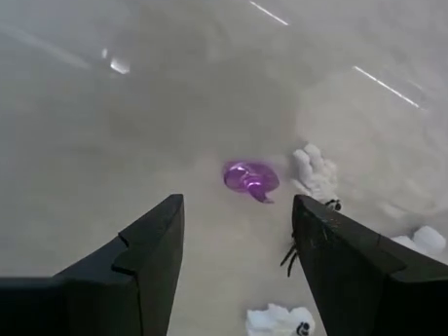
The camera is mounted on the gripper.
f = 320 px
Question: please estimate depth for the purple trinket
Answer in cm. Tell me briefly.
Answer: The z-distance from the camera to the purple trinket is 14 cm.

